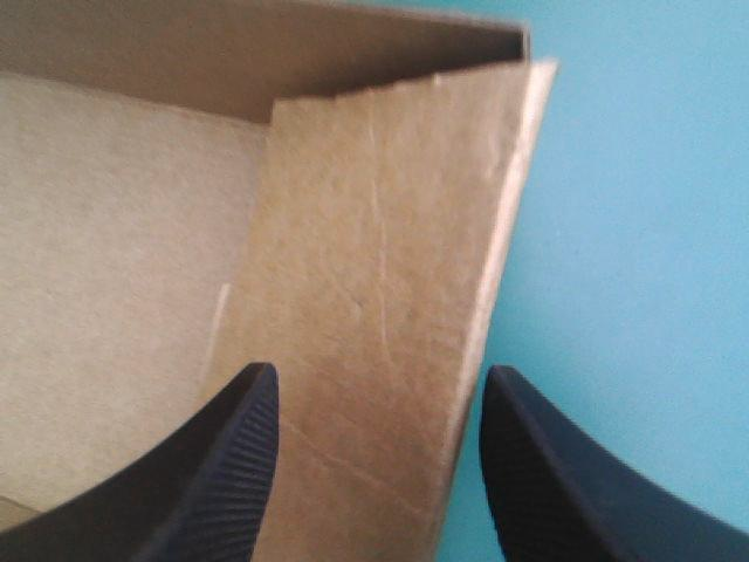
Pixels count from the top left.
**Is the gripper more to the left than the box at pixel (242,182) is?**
No.

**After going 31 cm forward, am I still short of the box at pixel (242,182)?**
No.

